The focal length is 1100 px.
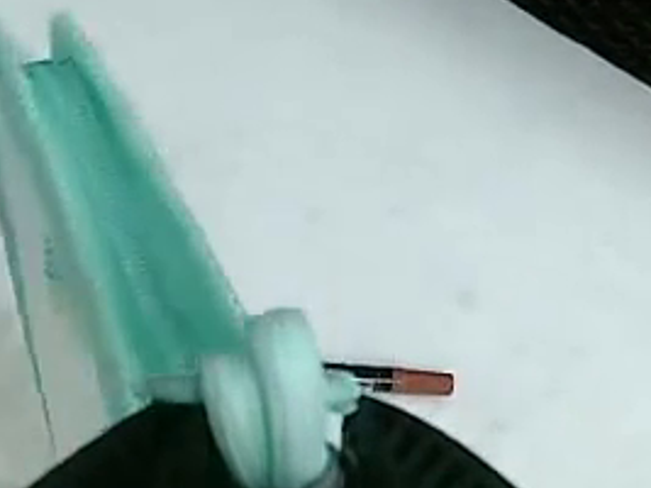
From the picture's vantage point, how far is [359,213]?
1.511 ft

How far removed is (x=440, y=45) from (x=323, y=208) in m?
0.113

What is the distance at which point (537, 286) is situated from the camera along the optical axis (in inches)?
18.19

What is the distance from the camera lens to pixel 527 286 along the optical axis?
461 mm

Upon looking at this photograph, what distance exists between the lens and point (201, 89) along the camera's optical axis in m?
0.474

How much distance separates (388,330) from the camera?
0.436 meters

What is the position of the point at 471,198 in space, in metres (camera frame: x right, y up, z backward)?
(0.064, 0.020, -0.477)

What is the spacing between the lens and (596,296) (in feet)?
1.531

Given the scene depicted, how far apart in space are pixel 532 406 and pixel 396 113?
145 mm

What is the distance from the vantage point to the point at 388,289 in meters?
0.445

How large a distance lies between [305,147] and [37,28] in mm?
126

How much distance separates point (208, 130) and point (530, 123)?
0.150 metres

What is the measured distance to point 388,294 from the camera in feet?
1.459

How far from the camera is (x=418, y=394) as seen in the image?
0.423 metres

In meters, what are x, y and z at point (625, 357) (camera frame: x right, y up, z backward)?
(0.124, -0.047, -0.455)

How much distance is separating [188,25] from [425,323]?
0.171m

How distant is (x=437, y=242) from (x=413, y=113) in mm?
67

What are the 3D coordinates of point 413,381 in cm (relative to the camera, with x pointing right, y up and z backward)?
(3.4, -5.3, -42.1)
